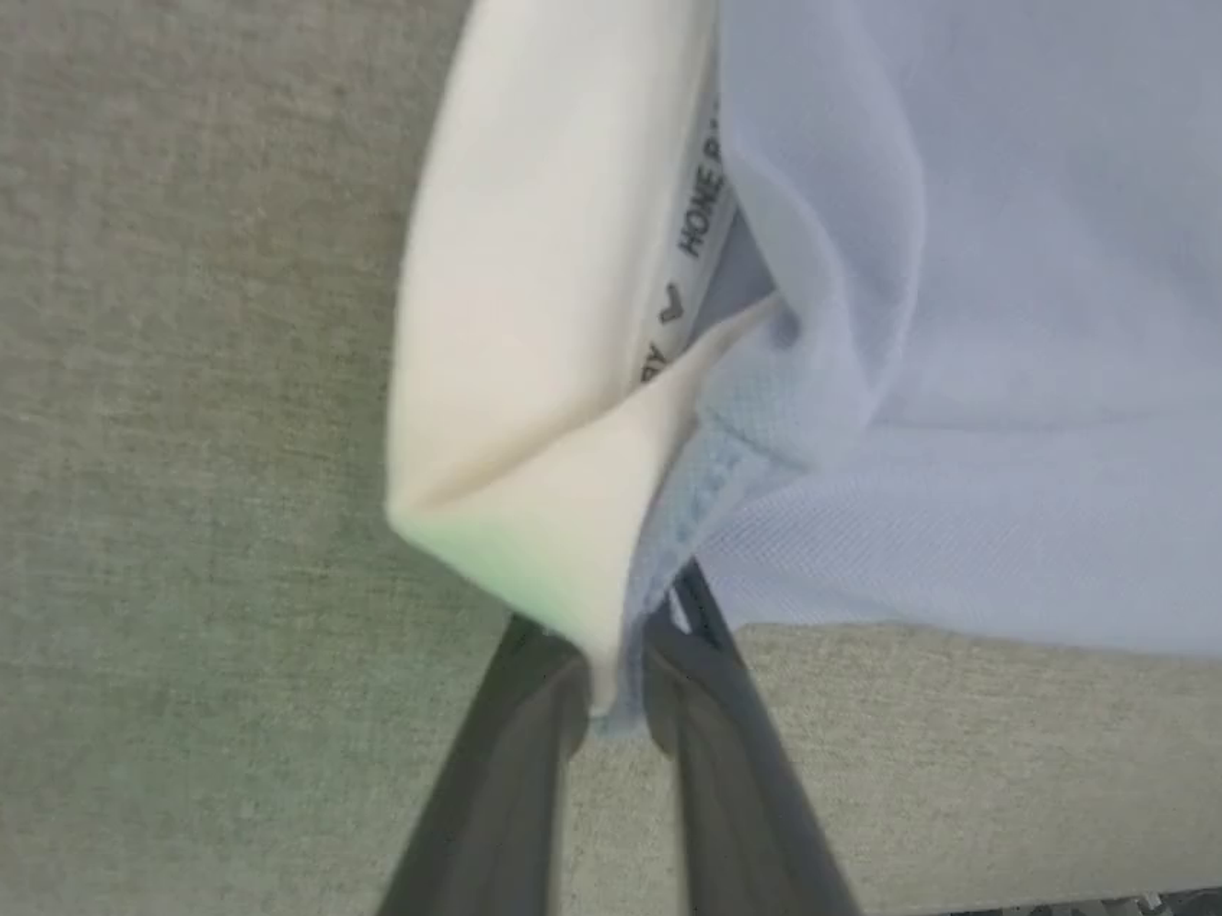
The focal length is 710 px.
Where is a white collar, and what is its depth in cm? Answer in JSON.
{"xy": [524, 362], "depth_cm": 9.6}
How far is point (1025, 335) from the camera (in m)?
0.111
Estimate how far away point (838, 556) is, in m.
0.116
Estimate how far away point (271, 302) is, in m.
0.095
